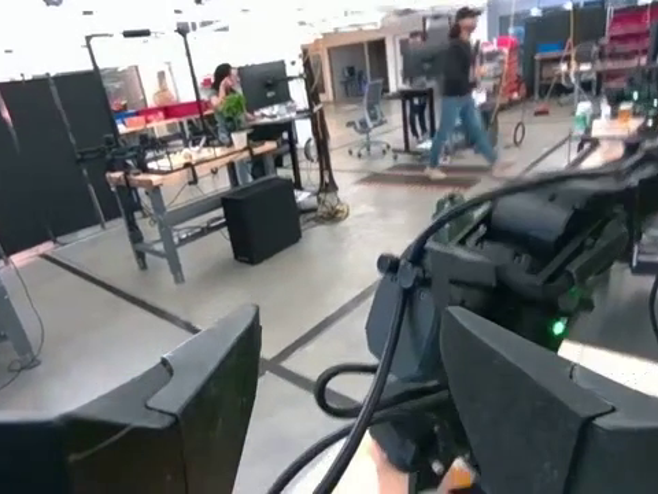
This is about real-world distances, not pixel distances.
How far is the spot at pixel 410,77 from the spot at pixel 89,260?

12.6 ft

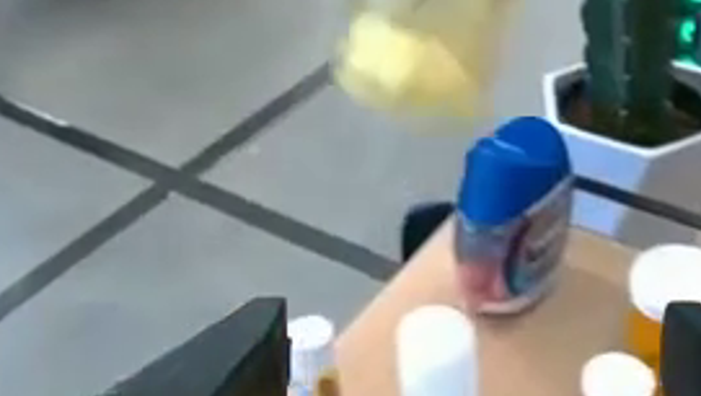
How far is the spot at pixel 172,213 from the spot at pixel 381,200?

1.7 ft

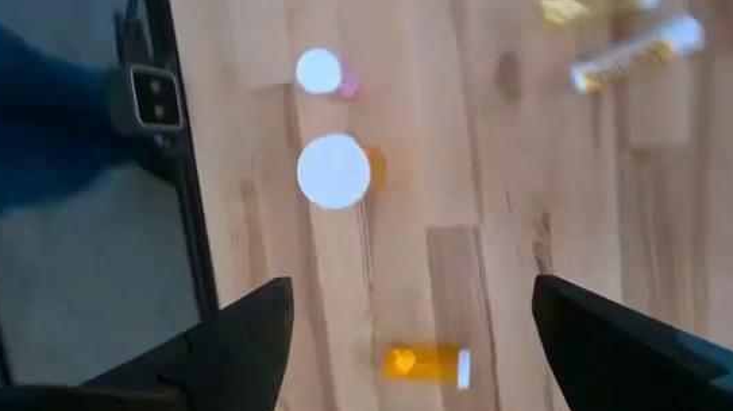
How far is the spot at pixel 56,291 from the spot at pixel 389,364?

4.4 ft

